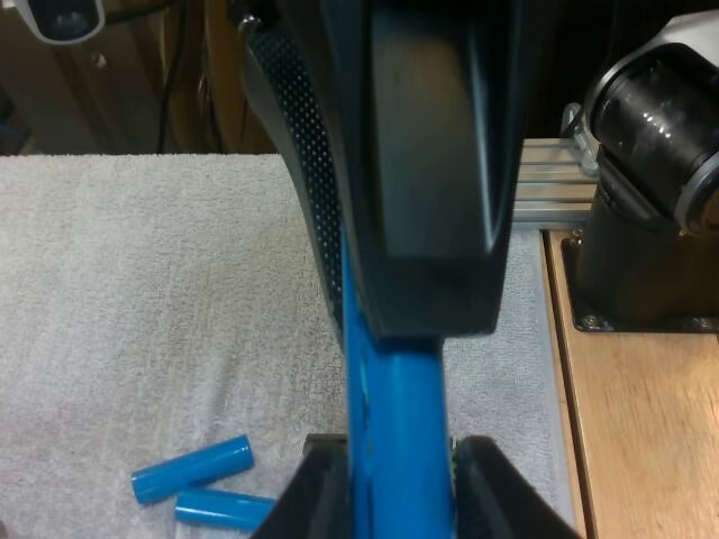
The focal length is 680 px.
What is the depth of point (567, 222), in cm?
49.4
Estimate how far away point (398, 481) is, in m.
0.10
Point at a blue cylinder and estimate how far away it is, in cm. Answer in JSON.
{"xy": [218, 460], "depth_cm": 38.0}
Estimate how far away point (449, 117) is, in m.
0.10
